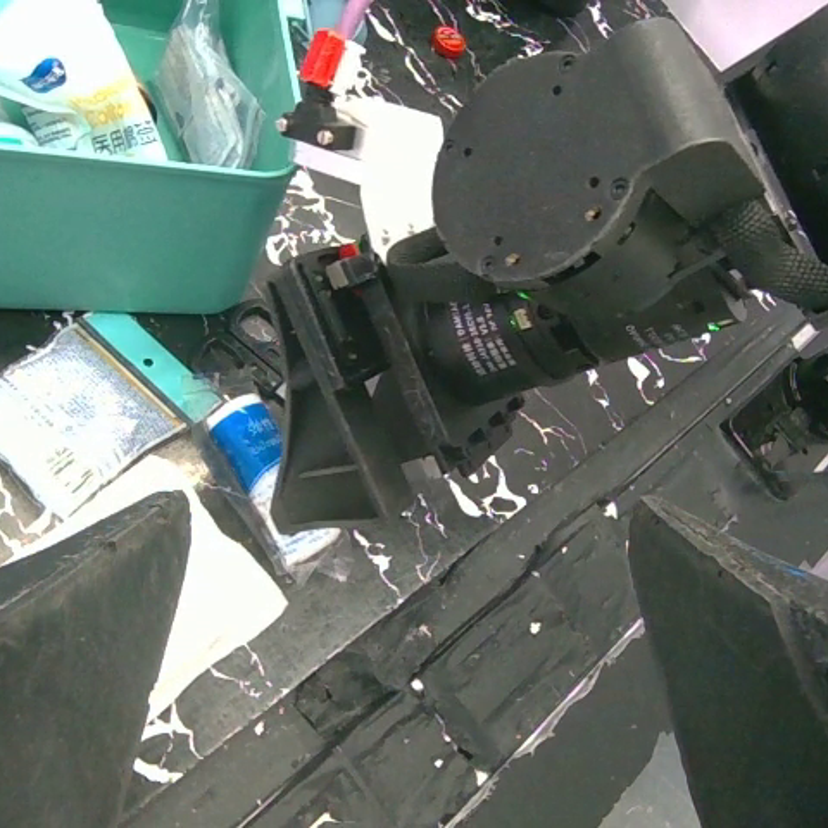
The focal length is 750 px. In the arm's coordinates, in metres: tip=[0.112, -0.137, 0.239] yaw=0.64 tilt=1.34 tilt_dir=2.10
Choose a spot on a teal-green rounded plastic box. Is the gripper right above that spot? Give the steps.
Teal-green rounded plastic box: pixel (62, 232)
Going straight down, the gripper lands at: (207, 653)
Offset right in the image ~ -0.091 m
Offset up in the image ~ 0.159 m
Image right, in the arm's axes = (cos(yaw), sin(yaw)) = (cos(0.64), sin(0.64)) = (0.802, 0.597)
Image up, in the arm's axes = (-sin(yaw), cos(yaw)) = (-0.597, 0.802)
Move = offset right * image right + offset up * image up = -0.091 * (0.802, 0.597) + 0.159 * (-0.597, 0.802) = (-0.168, 0.073) m
New position = tip + move = (0.112, -0.137) + (-0.168, 0.073) = (-0.056, -0.064) m
Distance to move = sqrt((-0.168)**2 + 0.073**2) = 0.183 m
Lined up (within 0.02 m)? 0.183 >= 0.02, so no
